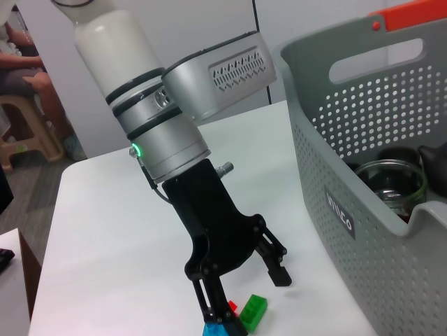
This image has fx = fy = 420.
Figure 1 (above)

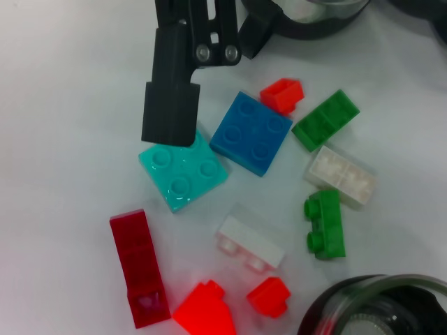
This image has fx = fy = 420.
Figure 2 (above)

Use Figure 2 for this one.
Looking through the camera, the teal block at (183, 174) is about 7.8 in away.
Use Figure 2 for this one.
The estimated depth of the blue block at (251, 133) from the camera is 8.1 in.
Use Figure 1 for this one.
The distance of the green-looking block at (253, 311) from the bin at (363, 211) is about 6.3 in.
